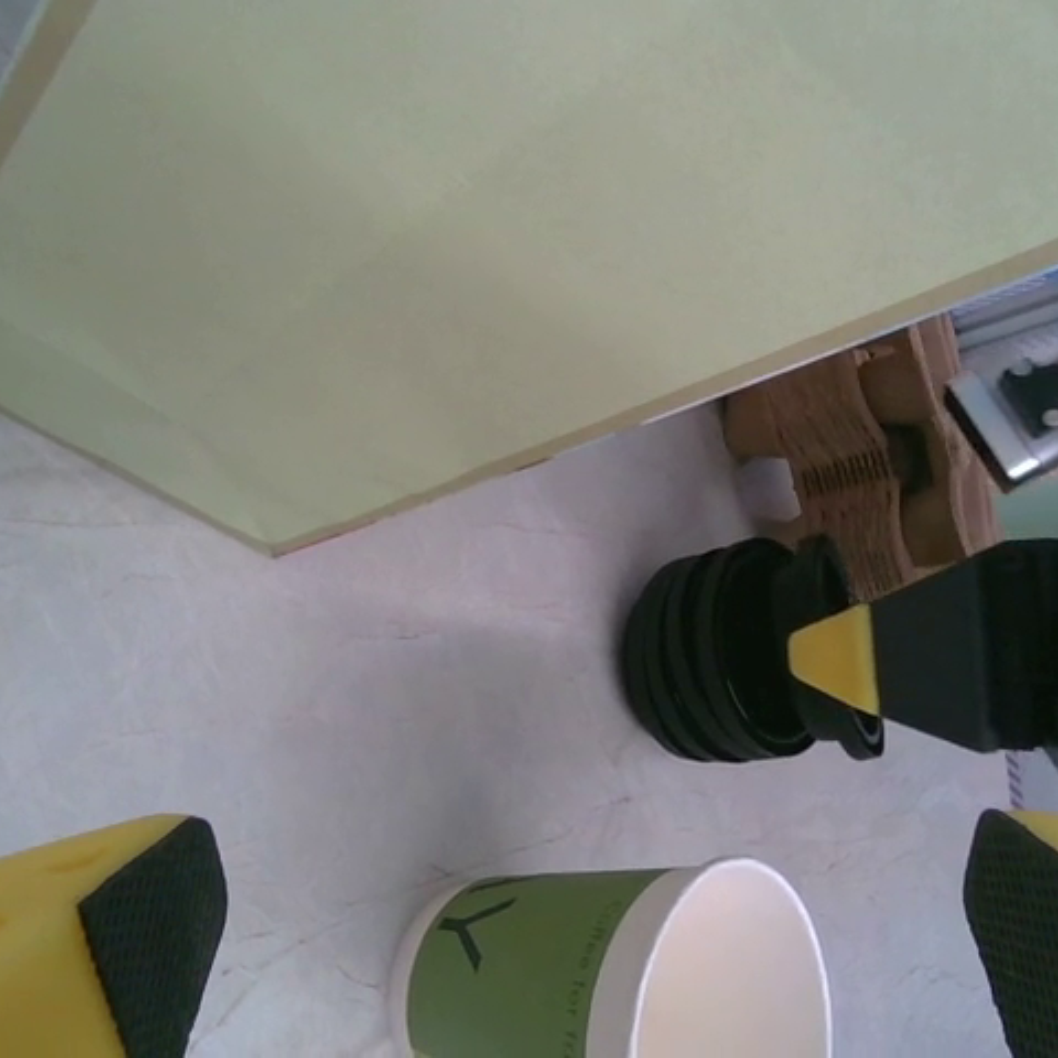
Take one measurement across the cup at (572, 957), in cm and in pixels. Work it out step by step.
Actual span ~ 12.7 cm
Endpoints: (397, 957), (821, 957)
Span in the image = 821 - 397 = 424 px
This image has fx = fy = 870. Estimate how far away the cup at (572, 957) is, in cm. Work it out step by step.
Depth = focal length * actual span / span in the image = 870 * 12.7 / 424 = 26.1 cm
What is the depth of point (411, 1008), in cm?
25.7
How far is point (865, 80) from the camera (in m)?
0.103
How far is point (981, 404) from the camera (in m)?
0.274
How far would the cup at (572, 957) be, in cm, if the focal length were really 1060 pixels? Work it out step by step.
Depth = focal length * actual span / span in the image = 1060 * 12.7 / 424 = 31.8 cm
